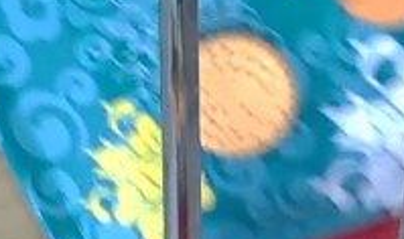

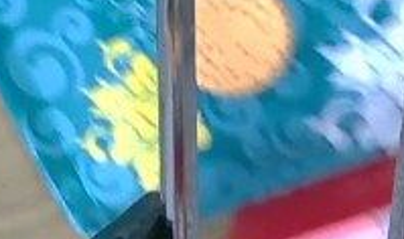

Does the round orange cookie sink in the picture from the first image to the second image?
No.
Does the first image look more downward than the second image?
No.
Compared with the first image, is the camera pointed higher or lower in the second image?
Lower.
